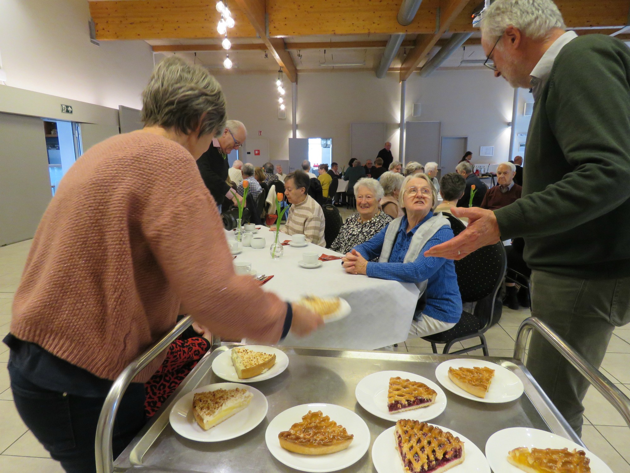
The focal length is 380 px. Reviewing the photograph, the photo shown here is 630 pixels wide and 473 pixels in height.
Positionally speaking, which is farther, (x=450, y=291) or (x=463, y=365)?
(x=450, y=291)

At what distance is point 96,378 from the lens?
31.8 inches

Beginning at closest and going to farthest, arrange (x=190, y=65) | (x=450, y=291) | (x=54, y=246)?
1. (x=54, y=246)
2. (x=190, y=65)
3. (x=450, y=291)

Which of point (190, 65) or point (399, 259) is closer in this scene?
point (190, 65)

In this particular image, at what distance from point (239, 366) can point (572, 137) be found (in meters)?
1.12

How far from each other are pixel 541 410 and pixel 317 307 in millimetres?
594

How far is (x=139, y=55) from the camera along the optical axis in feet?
33.4

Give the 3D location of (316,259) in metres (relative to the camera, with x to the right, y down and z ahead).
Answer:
(0.01, 0.14, 2.29)

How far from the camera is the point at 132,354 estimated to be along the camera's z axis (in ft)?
2.67

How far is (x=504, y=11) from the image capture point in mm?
1251

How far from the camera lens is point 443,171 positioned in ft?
43.1

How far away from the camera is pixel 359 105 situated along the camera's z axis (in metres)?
12.8

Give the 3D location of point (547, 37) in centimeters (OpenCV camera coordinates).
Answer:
(75, -65, 123)

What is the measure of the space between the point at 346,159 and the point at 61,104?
8.34 meters

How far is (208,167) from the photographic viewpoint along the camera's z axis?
3.24m

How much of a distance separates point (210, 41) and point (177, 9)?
2512mm

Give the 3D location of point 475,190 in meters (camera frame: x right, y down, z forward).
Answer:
(1.98, -0.56, 4.70)

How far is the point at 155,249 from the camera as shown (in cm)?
71

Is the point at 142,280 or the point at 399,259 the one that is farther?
the point at 399,259

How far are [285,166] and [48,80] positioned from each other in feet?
23.5

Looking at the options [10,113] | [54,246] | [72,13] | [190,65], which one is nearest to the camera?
[54,246]

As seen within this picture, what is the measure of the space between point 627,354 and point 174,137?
11.9 ft

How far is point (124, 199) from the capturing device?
707mm
